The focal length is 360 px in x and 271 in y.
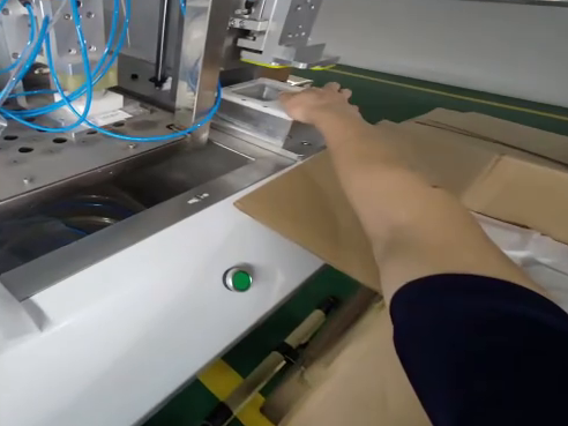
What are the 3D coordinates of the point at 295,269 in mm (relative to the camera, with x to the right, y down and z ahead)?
(8, 86, 505)

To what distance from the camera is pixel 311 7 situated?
49.7 cm

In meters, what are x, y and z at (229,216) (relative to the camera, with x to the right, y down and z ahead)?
(-0.061, 0.008, 0.445)

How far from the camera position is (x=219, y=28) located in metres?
0.390

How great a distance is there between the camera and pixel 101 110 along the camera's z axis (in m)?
0.474

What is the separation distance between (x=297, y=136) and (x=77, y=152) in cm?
35.9

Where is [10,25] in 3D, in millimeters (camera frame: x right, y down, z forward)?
(-349, -326, 348)

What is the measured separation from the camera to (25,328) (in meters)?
0.266

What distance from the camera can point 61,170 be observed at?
0.376 metres

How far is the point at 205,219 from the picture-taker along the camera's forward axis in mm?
421

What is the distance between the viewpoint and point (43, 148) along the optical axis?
40.2 cm

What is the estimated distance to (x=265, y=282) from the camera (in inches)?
18.01

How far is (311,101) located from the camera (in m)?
0.514
